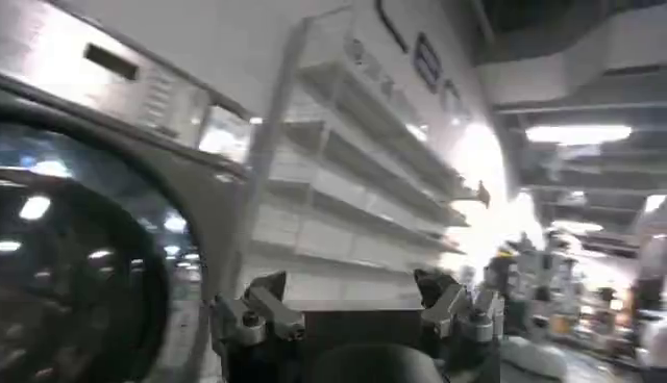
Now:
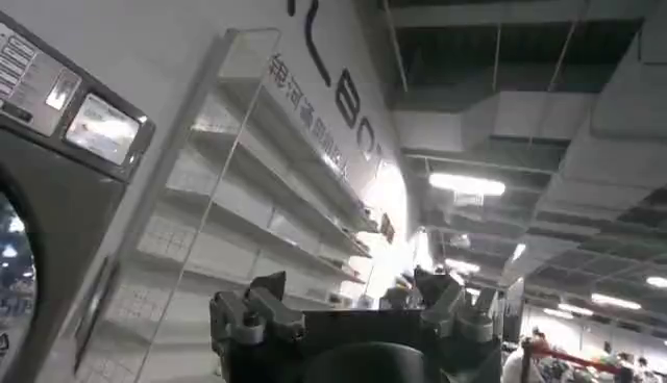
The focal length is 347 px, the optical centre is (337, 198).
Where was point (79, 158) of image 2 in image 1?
[212, 163]
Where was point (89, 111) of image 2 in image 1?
[216, 121]
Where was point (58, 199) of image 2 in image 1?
[204, 201]
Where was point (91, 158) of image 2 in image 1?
[221, 162]
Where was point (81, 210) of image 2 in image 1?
[221, 208]
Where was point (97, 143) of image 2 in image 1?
[225, 147]
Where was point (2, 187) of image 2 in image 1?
[166, 195]
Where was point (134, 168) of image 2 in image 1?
[255, 165]
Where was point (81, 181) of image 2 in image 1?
[218, 183]
